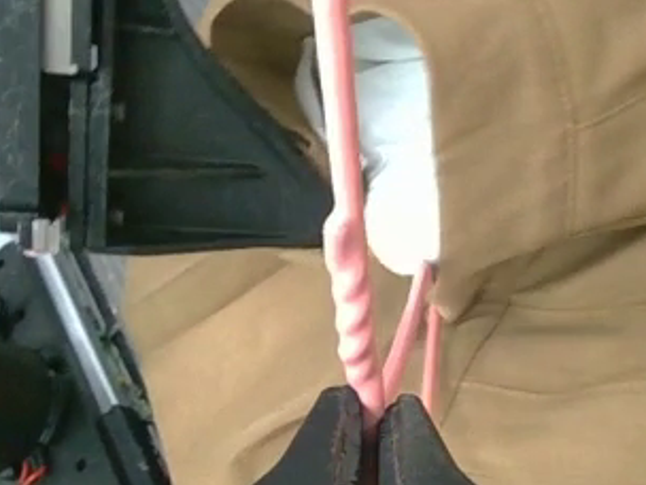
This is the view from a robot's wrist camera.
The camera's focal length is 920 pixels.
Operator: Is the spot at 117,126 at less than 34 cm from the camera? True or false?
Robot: True.
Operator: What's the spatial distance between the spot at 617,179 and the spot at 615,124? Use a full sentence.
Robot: The spot at 617,179 and the spot at 615,124 are 1.8 cm apart.
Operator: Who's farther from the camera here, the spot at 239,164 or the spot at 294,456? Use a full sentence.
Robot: Of the spot at 239,164 and the spot at 294,456, the one with the larger depth is the spot at 239,164.
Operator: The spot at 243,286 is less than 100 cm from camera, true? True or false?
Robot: True.
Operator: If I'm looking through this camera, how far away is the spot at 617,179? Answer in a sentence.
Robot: The camera's distance to the spot at 617,179 comes out to 29.2 cm.
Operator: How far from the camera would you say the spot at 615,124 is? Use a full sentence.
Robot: The z-distance from the camera to the spot at 615,124 is 29.0 cm.
